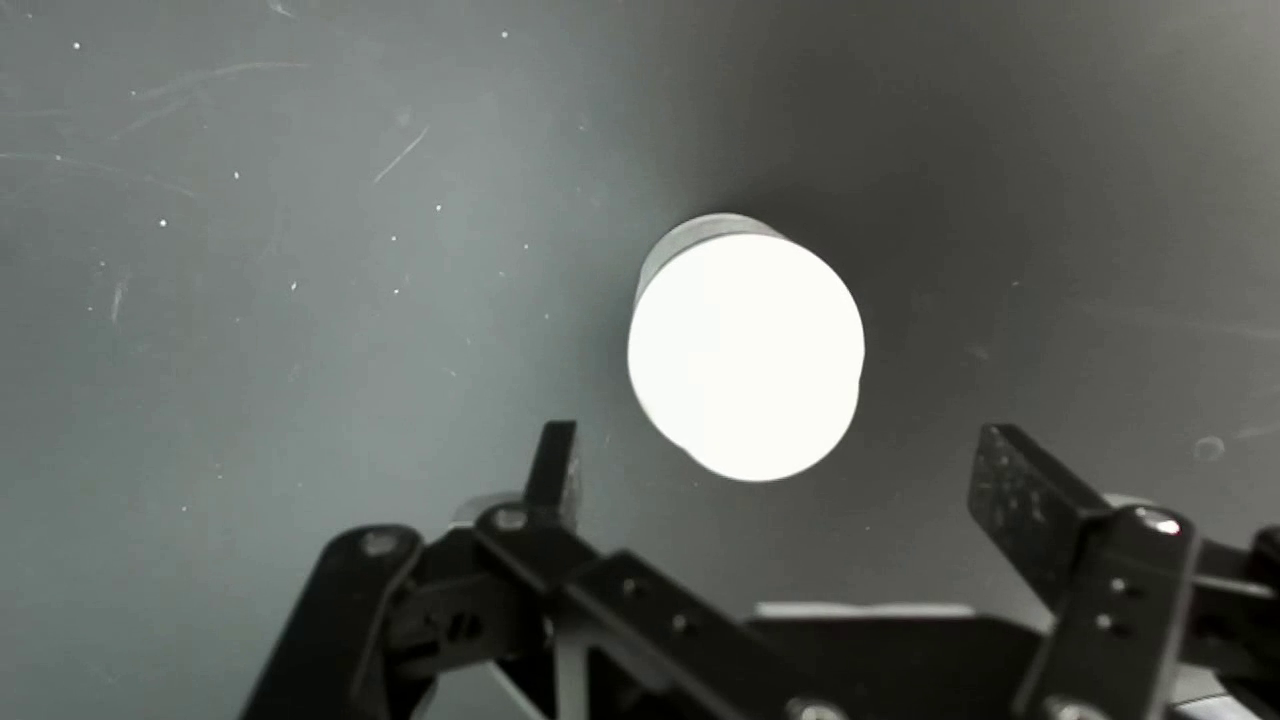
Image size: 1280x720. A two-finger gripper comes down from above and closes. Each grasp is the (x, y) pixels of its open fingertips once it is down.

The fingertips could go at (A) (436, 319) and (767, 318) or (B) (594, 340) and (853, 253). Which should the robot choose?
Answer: B

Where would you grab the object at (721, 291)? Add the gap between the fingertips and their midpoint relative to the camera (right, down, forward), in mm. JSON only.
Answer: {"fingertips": [[601, 385], [872, 273]], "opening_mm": 74, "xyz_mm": [23, -8, 188]}

